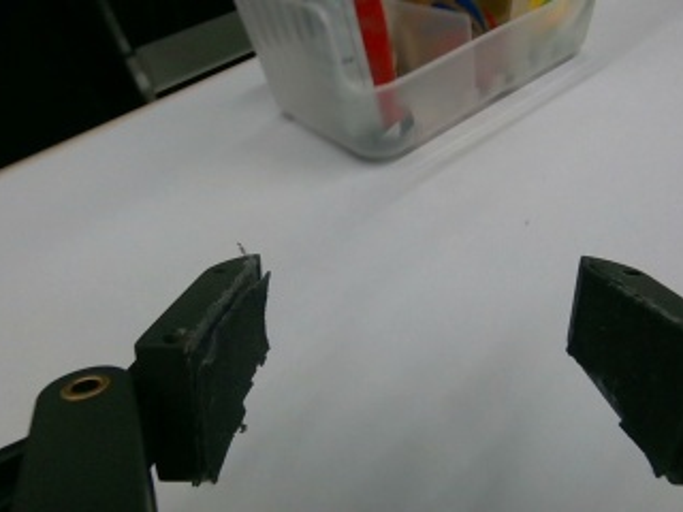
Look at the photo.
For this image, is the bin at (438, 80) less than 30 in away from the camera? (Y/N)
Y
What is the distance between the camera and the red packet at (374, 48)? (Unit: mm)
239
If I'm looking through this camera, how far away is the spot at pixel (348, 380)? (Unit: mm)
181
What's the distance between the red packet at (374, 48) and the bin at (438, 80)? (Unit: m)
0.042
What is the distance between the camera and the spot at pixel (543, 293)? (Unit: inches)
7.6
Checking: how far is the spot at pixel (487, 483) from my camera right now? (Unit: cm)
14.4
